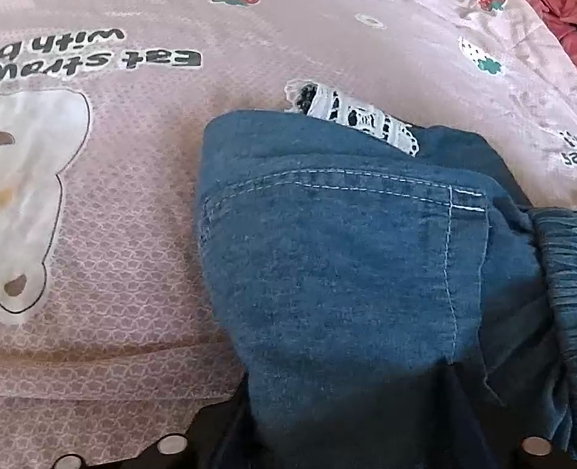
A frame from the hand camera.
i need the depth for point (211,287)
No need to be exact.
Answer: Depth: 113 millimetres.
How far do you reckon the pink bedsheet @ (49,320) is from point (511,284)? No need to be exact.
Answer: I get 161 millimetres.
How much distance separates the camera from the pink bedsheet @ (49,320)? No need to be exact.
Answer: Roughly 108 millimetres from the viewpoint.
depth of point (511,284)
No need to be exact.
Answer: Estimated at 111 millimetres.
